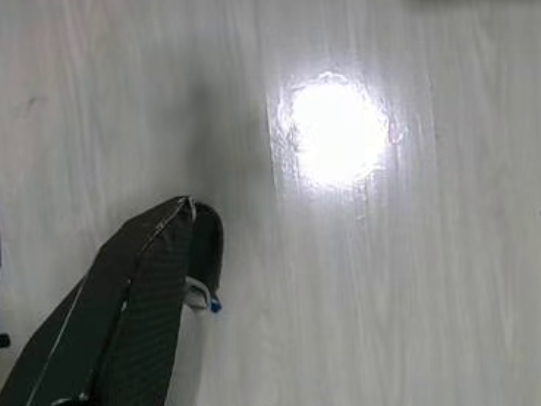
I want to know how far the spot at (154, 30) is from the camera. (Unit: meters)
0.65 m.
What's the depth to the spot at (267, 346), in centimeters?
71 cm.
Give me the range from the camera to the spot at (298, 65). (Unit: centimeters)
66 cm.
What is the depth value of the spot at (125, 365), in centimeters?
8 cm.
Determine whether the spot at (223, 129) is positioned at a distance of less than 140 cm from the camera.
Yes.
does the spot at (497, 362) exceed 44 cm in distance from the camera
Yes.
